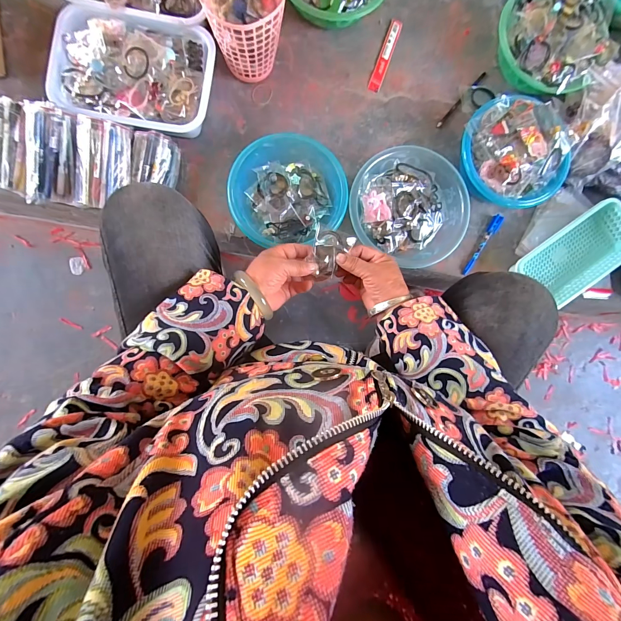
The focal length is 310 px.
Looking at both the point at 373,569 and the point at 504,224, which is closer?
the point at 373,569

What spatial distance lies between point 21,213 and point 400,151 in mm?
911

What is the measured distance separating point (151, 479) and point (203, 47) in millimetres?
747

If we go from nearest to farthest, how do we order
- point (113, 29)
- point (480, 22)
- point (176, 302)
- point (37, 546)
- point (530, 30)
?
point (37, 546) < point (176, 302) < point (113, 29) < point (530, 30) < point (480, 22)

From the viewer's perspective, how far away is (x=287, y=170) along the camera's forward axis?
2.054 ft

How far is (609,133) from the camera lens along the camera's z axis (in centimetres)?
64.1

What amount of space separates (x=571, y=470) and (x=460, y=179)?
0.554 meters

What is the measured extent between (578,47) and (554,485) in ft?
2.933

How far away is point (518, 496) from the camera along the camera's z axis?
13.7cm

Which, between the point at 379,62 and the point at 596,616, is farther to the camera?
the point at 379,62

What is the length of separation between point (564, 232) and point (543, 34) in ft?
1.332

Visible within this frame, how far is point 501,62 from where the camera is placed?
0.703 metres

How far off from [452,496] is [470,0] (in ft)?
3.427

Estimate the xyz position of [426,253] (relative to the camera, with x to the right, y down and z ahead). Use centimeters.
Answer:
(24.8, -12.1, 66.4)

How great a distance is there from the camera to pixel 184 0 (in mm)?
599

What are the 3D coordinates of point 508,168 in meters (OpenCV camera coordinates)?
(0.400, -0.286, 0.628)

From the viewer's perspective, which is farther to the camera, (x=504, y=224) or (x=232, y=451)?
(x=504, y=224)

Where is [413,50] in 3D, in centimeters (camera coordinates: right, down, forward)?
(23.3, -59.0, 70.5)

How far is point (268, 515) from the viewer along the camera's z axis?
0.126 meters

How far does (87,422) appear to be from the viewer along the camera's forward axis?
0.781ft

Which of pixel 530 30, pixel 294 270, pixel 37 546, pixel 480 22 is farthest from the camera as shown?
pixel 480 22

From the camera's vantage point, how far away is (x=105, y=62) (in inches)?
22.71

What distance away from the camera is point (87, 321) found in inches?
31.73
